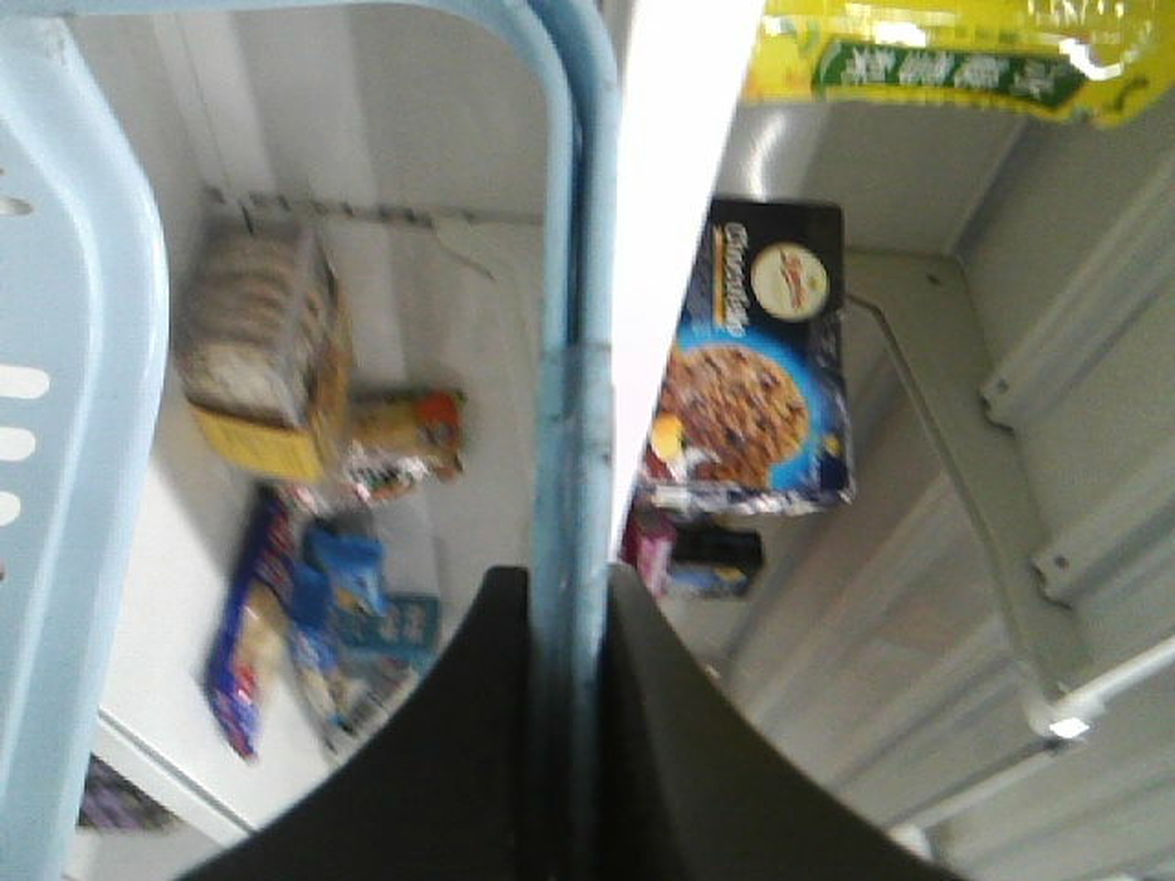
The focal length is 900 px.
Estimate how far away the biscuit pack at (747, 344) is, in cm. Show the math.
Physical size ≈ 16.5 cm
Edges: (747, 202), (747, 512)
Size in pixels = 512 − 202 = 310 px
Distance from the camera = focal length × physical size ÷ size in pixels = 900 × 16.5 ÷ 310 = 47.9 cm
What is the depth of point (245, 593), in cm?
78.9
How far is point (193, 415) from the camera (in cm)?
67.9
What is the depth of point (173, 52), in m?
0.586
